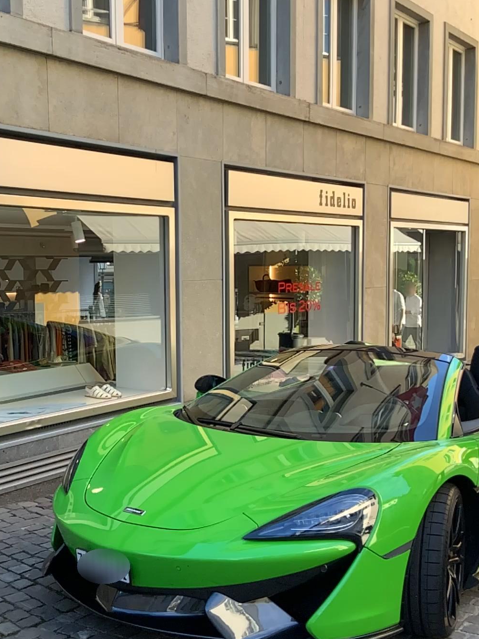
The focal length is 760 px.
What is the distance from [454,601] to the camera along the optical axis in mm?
3517

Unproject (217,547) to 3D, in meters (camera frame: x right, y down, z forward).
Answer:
(-0.08, 0.84, 2.82)

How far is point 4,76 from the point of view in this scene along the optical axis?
4694 millimetres

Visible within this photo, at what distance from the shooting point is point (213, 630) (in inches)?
111

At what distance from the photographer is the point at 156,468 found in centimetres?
339

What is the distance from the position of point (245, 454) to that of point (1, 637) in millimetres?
1279

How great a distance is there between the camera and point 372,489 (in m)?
3.00

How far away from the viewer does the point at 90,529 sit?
3.10 metres

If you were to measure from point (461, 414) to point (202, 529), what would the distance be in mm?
2168

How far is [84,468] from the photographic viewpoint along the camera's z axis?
366 centimetres

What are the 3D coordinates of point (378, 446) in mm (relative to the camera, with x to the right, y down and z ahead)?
(619, 566, 3417)

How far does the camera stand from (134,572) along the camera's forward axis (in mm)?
2922

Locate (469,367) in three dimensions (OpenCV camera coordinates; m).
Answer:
(1.32, 0.28, 4.45)

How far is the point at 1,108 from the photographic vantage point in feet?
15.4
